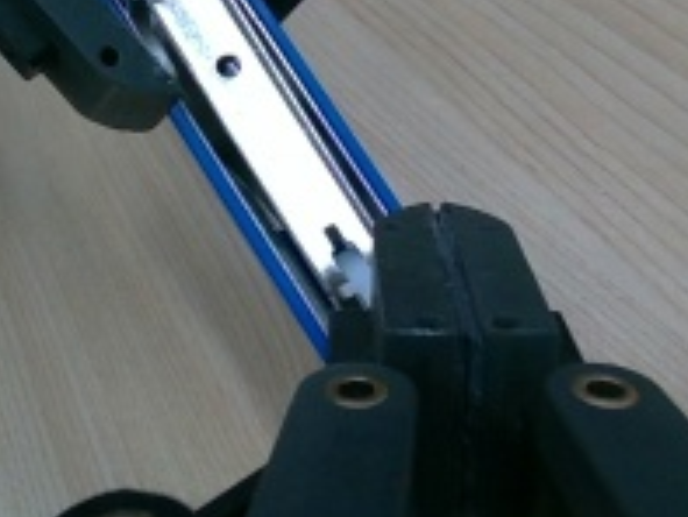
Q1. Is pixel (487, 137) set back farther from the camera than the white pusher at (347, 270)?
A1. yes

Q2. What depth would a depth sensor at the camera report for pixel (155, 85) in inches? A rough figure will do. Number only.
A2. 5

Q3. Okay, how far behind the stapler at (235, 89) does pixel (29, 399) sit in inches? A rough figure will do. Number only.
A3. 2

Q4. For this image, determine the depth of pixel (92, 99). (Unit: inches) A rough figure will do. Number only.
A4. 5

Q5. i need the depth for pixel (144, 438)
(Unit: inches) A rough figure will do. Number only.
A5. 7

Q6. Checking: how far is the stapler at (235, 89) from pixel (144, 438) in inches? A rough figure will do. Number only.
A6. 3

